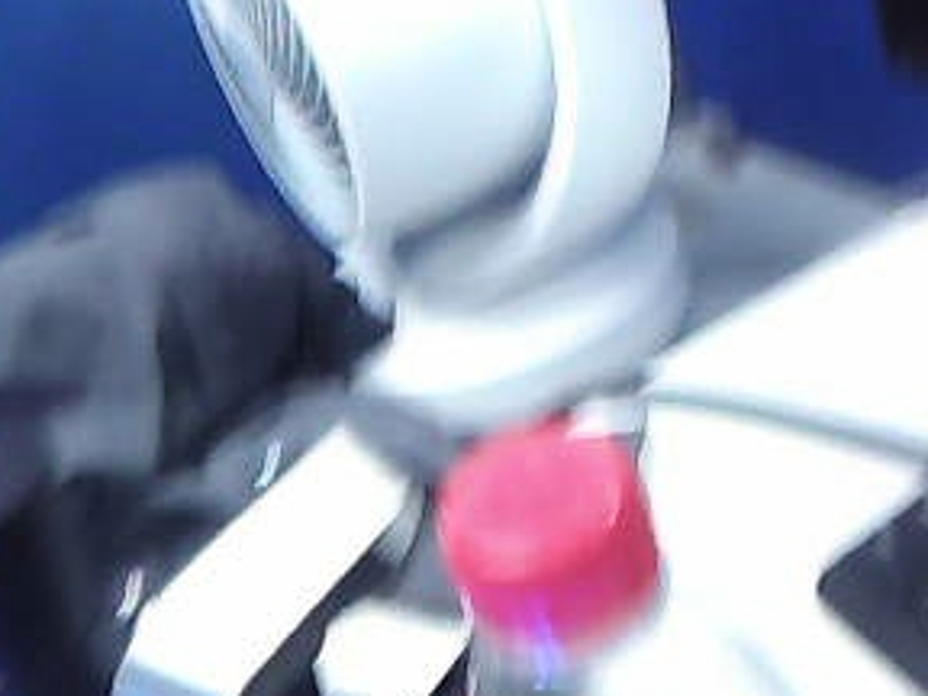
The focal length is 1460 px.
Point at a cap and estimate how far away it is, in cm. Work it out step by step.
Location: (549, 530)
Edges: (445, 567), (651, 516)
Apparent size = sqrt((651 - 445)^2 + (567 - 516)^2) = 212 px
Real size: about 3.0 cm
Depth = focal length * real size / apparent size = 1460 * 3.0 / 212 = 20.7 cm
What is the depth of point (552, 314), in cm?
67.8
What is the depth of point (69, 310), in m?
0.582
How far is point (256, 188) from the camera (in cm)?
81.5
